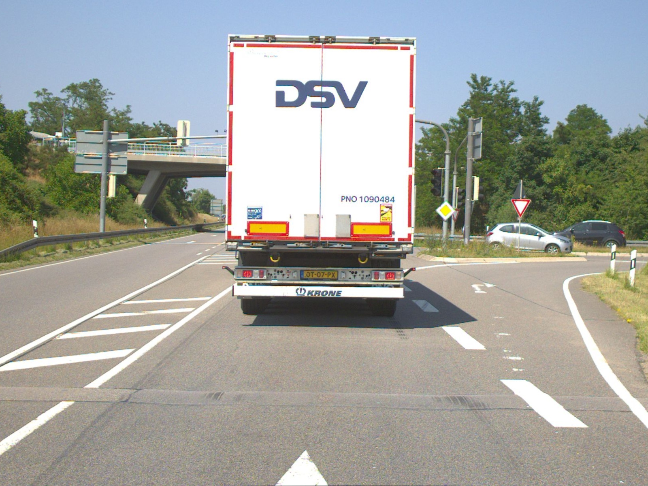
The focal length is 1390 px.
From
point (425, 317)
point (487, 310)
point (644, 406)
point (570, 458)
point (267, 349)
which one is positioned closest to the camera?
point (570, 458)

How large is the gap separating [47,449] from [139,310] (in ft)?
42.1

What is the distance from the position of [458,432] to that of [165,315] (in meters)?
11.4

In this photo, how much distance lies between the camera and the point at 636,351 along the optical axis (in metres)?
16.6

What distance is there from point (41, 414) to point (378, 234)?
879cm

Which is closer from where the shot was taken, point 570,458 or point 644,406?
point 570,458

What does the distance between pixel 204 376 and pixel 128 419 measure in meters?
2.85

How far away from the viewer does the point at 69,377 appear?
1288 cm

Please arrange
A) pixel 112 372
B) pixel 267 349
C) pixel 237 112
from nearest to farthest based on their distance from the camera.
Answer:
pixel 112 372 < pixel 267 349 < pixel 237 112

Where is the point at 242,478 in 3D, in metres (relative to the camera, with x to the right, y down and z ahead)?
(-0.47, 1.35, 8.04)

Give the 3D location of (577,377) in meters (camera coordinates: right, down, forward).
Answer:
(2.51, 1.32, 13.68)

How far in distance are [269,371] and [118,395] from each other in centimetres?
251

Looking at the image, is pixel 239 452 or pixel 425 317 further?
pixel 425 317

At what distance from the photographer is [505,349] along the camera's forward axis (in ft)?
54.0

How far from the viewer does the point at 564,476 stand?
8.37 metres

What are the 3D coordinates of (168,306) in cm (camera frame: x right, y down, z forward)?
(-255, 104, 2282)

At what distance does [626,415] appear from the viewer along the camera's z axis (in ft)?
36.2

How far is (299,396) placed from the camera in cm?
1174

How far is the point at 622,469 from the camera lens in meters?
8.61

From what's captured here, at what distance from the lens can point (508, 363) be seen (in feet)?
48.9

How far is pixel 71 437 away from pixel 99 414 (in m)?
1.00

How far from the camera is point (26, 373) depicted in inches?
522

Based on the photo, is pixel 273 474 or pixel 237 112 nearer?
pixel 273 474
